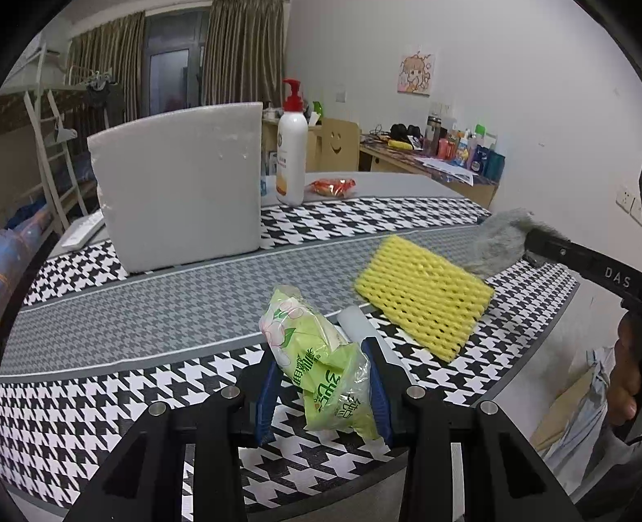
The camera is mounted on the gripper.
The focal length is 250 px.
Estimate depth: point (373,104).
160.6 cm
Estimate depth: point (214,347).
16.5 cm
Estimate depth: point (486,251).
17.1 cm
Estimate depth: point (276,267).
24.9 cm
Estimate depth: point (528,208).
83.4 cm
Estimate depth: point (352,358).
9.3 cm
